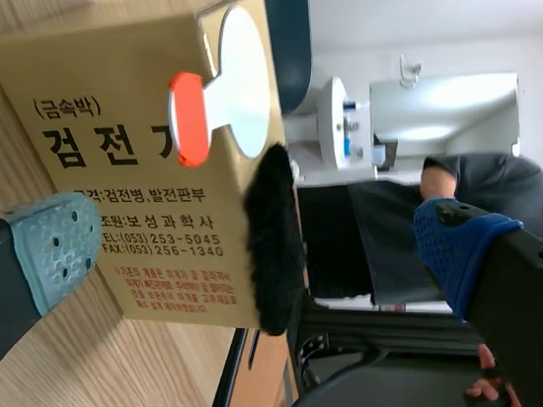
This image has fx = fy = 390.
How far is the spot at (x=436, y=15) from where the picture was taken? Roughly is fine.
83 inches

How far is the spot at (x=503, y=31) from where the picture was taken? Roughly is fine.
88 inches

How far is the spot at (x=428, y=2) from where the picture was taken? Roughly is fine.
78 inches

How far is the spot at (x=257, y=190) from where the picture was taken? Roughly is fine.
8 inches

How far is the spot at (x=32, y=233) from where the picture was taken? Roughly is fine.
4 inches

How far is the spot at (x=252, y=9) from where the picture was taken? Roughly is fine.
8 inches

